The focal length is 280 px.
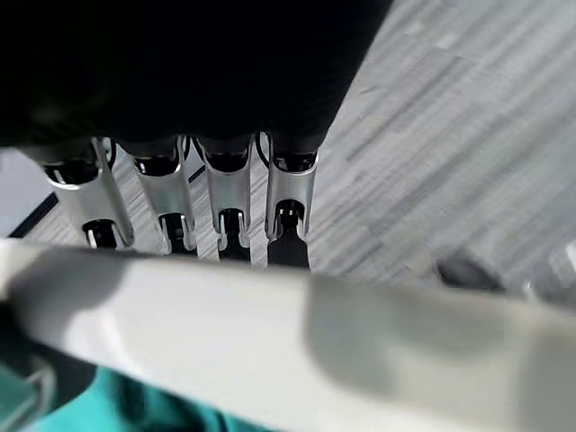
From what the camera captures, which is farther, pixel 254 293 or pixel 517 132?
pixel 517 132

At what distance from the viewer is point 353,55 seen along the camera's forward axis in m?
0.062

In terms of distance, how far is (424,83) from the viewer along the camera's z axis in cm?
68.3

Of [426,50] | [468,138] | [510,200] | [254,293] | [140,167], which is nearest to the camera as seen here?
[254,293]

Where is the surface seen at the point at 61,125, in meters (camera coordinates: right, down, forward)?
(-0.047, -0.023, 0.063)

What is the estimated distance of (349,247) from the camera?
2.347 feet

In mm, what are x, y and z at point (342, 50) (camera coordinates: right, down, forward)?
(14, -37, 59)

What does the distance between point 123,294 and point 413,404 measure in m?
0.068

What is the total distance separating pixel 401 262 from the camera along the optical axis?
2.082 ft

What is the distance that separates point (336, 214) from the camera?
2.490ft

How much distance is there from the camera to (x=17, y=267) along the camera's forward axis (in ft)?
0.266

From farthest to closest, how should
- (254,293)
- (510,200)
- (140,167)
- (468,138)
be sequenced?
(468,138) > (510,200) > (140,167) > (254,293)

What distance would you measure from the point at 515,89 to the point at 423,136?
0.180 metres

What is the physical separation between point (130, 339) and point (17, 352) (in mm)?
31

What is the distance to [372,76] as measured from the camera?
0.777 metres

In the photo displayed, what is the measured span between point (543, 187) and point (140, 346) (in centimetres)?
69.5

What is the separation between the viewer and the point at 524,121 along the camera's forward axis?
1.811ft

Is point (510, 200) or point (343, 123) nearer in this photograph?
point (510, 200)

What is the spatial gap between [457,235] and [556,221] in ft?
0.495

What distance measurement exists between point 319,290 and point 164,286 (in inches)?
1.48

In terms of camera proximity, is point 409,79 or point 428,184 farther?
point 409,79

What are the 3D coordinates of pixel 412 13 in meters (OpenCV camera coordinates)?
(0.355, -0.553, 0.728)

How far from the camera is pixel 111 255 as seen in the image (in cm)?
7.8
